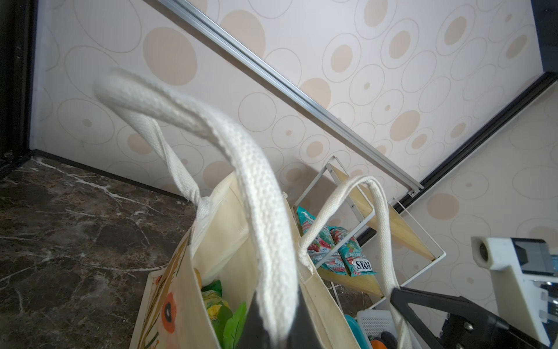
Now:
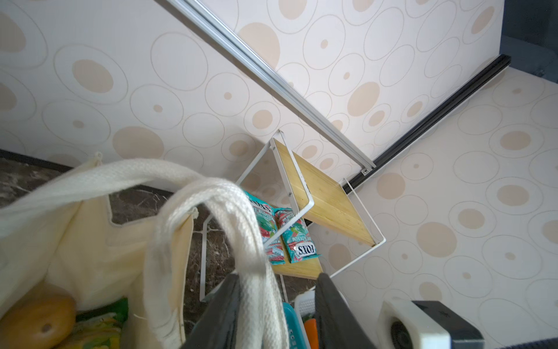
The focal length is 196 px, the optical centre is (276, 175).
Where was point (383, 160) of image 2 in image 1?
[431, 181]
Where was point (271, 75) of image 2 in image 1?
[325, 114]
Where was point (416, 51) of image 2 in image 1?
[452, 80]
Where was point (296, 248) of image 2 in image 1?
[353, 262]
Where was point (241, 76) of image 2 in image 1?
[300, 117]
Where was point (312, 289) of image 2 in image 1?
[372, 307]
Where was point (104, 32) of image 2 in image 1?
[213, 98]
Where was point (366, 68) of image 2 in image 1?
[404, 99]
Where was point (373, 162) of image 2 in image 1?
[420, 184]
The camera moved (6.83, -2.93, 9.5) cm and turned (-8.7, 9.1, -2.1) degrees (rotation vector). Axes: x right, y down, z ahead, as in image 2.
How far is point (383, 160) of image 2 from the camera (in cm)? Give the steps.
Same point in image 1: (431, 181)
Lens distortion: small
With the camera's turn undone = (431, 181) rotated by (8.7, -9.1, 2.1) degrees = (386, 157)
Shift in x = 386 − 383 = 3 px, too small to triangulate
Depth by eye ≈ 80.8 cm
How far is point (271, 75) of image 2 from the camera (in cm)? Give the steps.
Same point in image 1: (325, 114)
Lens distortion: small, but non-square pixels can throw off triangulation
Depth by eye ≈ 42.7 cm
